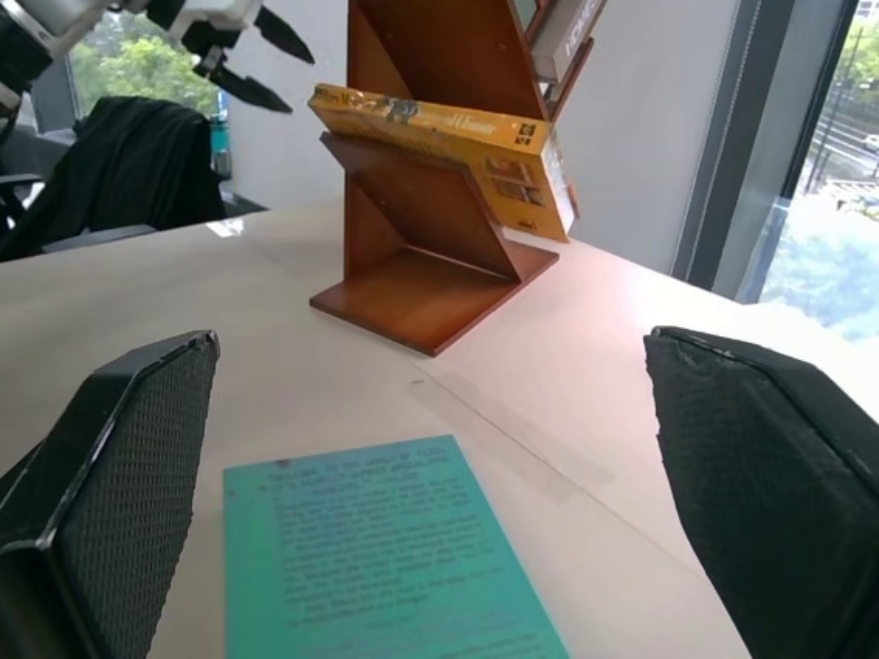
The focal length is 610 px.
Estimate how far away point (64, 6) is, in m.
0.42
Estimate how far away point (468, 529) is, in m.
0.36
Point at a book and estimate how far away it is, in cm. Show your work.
Location: (371, 551)
Opposite edges: (225, 547), (510, 547)
Size in pixels = 510 - 225 = 285 px
Physical size ≈ 16.2 cm
Depth = focal length · physical size / size in pixels = 610 · 16.2 / 285 = 34.7 cm
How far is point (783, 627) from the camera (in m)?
0.07
